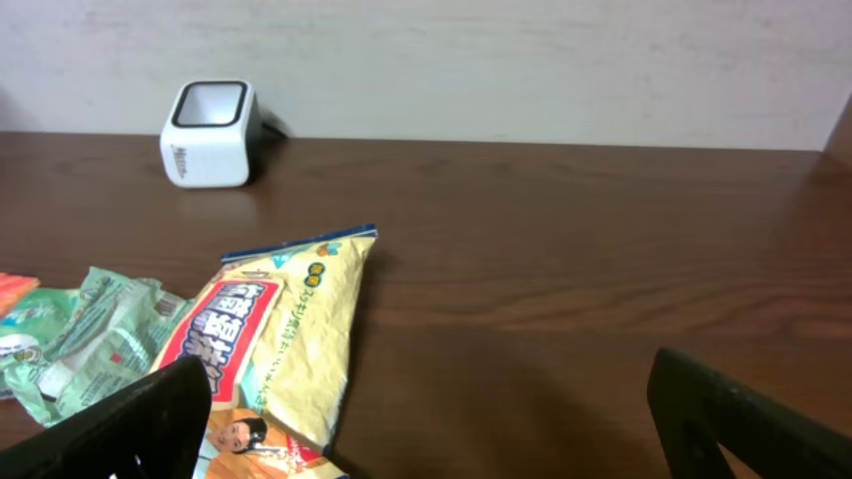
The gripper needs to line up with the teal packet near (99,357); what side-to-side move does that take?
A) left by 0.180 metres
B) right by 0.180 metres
A
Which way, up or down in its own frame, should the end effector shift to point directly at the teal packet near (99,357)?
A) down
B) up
A
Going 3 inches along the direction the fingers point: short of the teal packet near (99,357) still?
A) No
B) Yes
B
